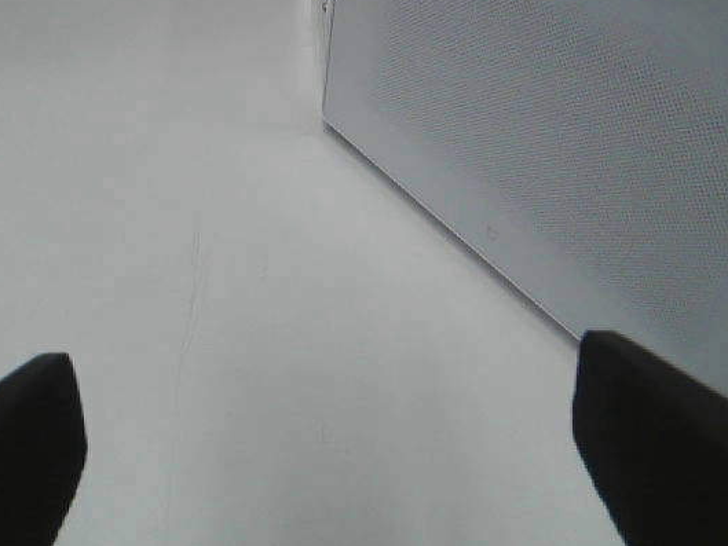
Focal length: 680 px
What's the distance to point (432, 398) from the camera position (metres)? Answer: Around 0.40 metres.
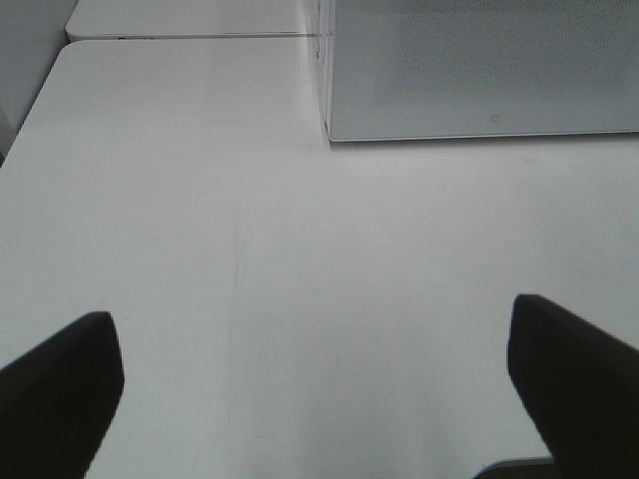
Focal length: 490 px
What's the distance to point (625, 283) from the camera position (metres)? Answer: Around 0.42 metres.
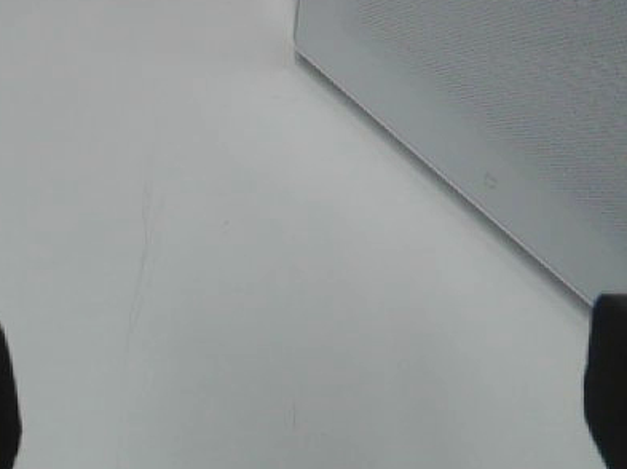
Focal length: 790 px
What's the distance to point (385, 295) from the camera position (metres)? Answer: Around 0.43 metres.
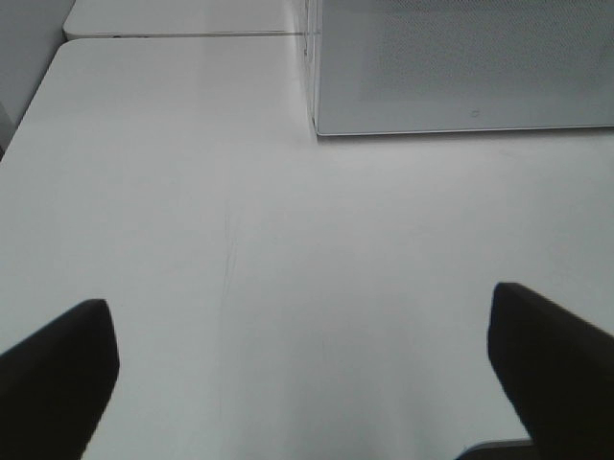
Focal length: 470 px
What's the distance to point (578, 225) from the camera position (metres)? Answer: Around 0.45 metres.
